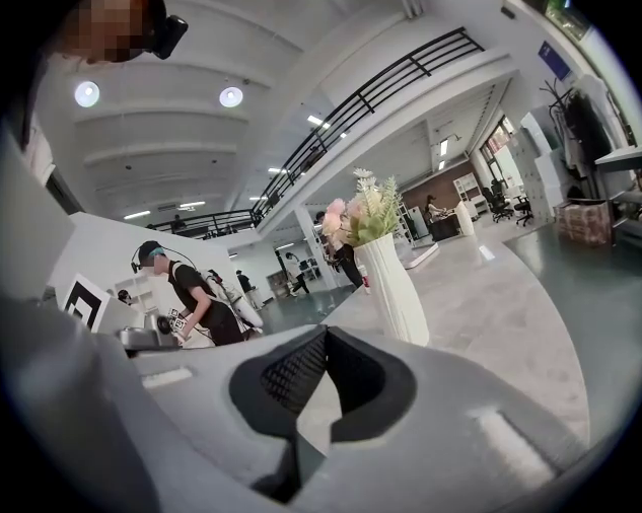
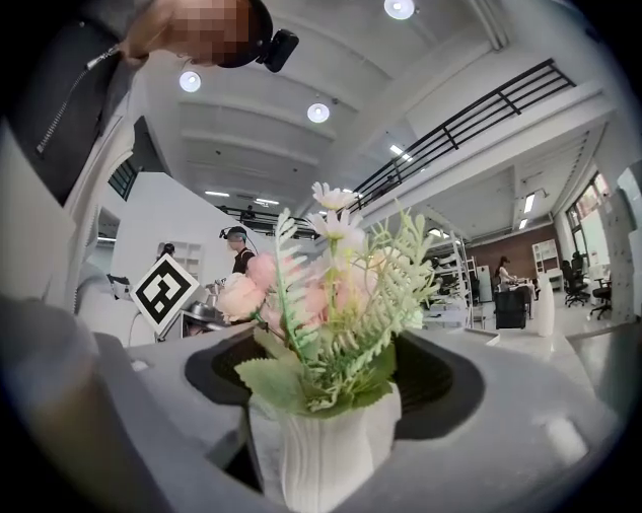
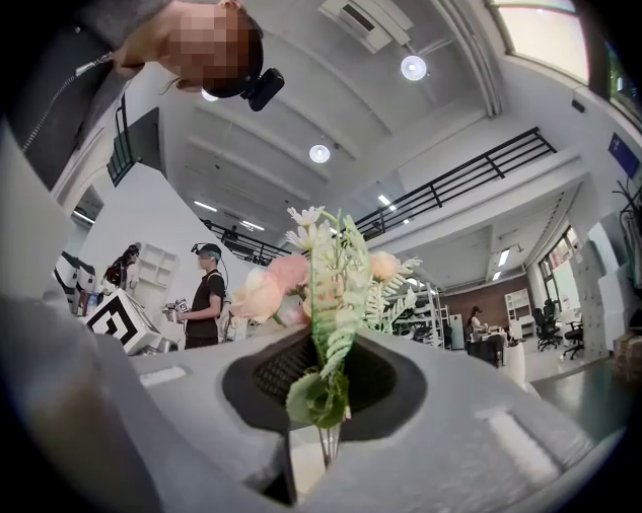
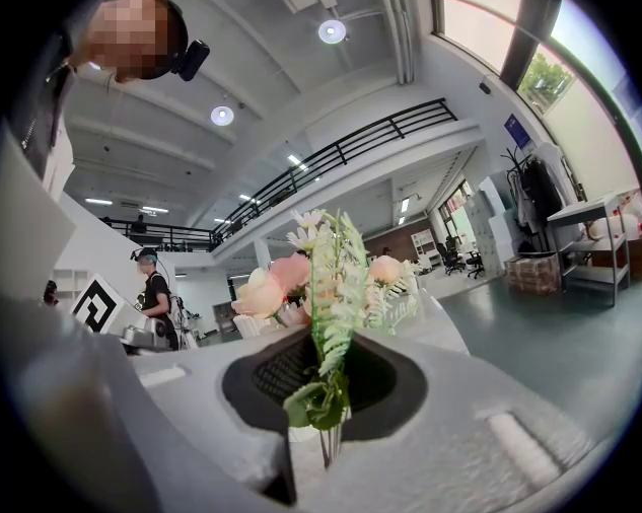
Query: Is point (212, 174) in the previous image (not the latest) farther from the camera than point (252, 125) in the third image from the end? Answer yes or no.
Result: Yes.
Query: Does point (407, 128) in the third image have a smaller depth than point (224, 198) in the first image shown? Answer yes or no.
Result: Yes.
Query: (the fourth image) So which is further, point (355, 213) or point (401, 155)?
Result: Point (355, 213).
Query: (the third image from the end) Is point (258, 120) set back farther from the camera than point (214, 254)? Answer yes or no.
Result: Yes.
